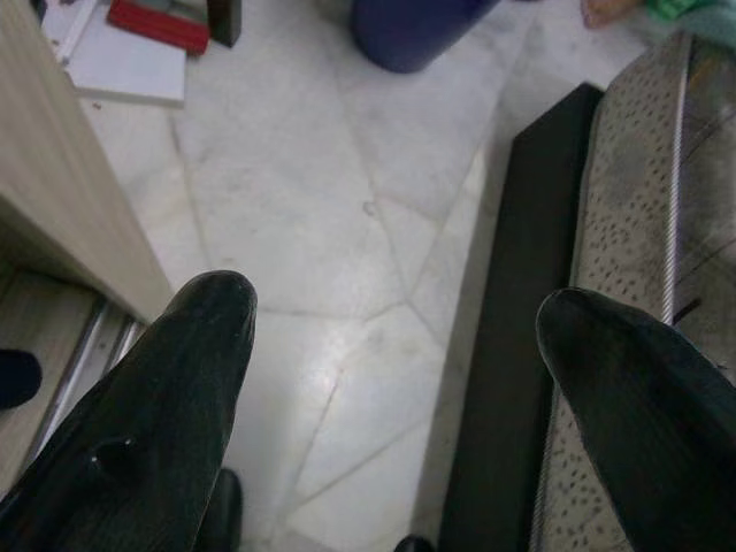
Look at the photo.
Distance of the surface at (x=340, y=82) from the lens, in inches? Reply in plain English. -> Looking through the camera, the surface at (x=340, y=82) is about 33.9in away.
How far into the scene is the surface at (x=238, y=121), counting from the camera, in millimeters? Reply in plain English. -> Along the camera's viewing axis, the surface at (x=238, y=121) is 783mm out.
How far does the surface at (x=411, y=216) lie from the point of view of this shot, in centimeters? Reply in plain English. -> Along the camera's viewing axis, the surface at (x=411, y=216) is 83.8cm out.
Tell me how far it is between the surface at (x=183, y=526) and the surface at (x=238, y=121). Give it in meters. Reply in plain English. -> The segment joining the surface at (x=183, y=526) and the surface at (x=238, y=121) has a length of 0.797m.
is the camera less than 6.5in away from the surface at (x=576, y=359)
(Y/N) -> Y
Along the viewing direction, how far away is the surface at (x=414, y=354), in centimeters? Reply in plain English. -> The camera sees the surface at (x=414, y=354) at a depth of 77.9cm.
